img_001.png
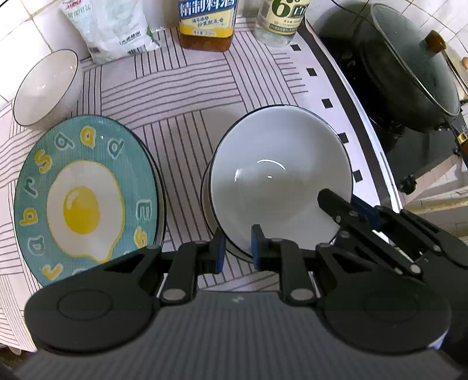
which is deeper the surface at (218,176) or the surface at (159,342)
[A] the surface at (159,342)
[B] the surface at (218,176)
B
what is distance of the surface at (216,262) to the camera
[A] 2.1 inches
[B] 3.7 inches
B
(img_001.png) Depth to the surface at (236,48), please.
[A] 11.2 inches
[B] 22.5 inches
A
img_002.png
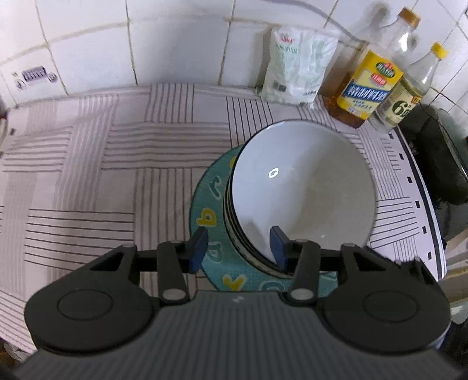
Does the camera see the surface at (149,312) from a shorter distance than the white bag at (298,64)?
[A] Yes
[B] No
A
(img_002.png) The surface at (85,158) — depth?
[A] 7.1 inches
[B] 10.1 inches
B
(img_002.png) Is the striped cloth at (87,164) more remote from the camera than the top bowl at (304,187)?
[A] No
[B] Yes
B
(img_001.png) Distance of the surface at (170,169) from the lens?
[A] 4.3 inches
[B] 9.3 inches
B
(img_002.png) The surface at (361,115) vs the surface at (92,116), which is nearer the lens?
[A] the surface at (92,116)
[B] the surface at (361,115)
A
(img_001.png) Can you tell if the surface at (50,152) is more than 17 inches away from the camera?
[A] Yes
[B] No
B
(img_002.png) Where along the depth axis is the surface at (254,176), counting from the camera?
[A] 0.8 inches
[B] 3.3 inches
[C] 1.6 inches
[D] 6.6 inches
D
